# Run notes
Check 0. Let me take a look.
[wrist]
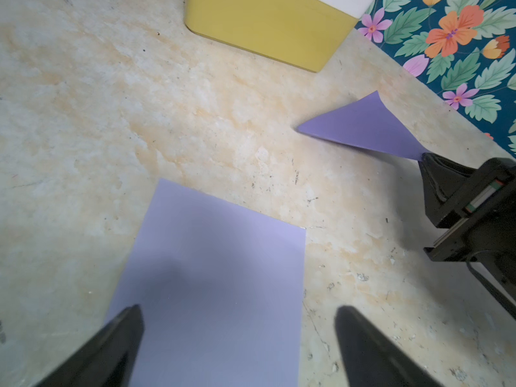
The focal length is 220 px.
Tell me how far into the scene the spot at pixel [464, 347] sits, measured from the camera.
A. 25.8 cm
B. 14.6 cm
A
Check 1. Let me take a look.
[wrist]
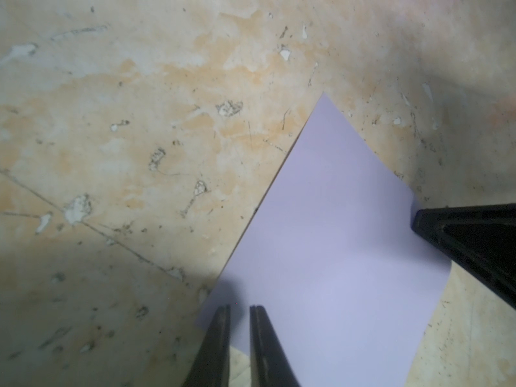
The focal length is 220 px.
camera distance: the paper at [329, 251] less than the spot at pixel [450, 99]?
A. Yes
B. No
A
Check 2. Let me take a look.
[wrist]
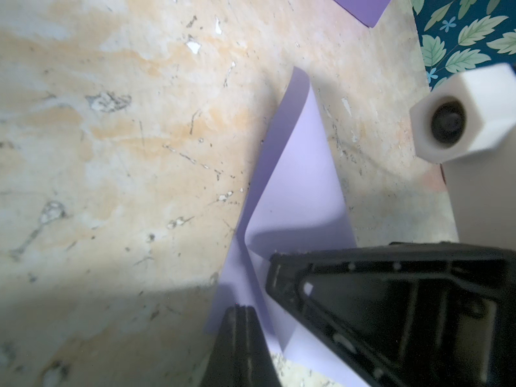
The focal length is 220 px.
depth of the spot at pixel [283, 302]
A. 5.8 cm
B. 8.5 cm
B
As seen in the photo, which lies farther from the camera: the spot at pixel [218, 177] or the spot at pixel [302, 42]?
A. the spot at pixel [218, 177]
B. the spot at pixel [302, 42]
B
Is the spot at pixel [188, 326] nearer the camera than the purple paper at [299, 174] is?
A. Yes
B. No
A
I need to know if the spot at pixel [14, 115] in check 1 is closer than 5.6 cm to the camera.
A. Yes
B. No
B
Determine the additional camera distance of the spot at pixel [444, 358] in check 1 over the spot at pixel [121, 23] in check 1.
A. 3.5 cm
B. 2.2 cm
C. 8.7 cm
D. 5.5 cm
C
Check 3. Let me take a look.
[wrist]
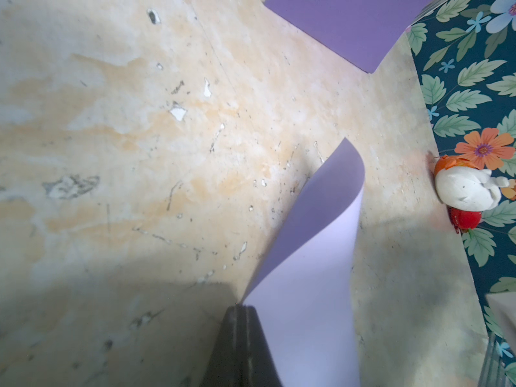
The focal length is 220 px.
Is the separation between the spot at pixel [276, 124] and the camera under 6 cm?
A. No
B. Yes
A
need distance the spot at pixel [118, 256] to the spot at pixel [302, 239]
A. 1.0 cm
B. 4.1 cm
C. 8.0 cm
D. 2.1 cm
C
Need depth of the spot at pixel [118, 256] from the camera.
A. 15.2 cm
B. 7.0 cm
B
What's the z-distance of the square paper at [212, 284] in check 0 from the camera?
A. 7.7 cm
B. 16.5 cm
B
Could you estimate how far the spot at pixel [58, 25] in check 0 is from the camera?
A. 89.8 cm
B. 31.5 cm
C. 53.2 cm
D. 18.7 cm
D
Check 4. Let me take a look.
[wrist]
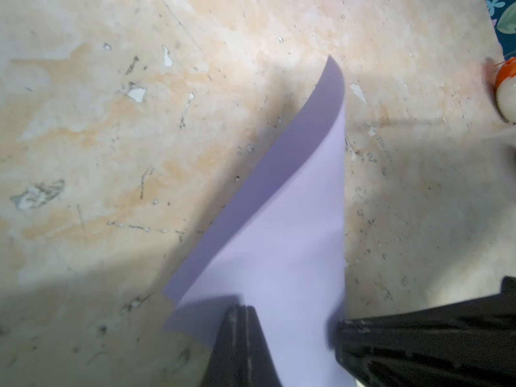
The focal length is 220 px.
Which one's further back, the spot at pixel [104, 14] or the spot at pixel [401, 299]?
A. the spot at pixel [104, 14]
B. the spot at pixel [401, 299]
B
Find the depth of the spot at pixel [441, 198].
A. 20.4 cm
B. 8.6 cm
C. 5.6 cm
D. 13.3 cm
A
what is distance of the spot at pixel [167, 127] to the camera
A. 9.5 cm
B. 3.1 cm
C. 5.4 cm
A
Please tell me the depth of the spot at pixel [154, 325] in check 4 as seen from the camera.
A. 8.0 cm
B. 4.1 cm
A
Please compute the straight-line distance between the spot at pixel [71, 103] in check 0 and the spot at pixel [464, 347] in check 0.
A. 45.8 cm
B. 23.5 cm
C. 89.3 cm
A
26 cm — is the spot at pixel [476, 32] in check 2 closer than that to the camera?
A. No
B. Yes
A
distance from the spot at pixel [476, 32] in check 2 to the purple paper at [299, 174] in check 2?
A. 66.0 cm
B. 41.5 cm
A
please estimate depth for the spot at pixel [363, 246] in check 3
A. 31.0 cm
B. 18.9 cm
B
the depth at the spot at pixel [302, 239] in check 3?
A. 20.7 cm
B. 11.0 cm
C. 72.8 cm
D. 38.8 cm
B
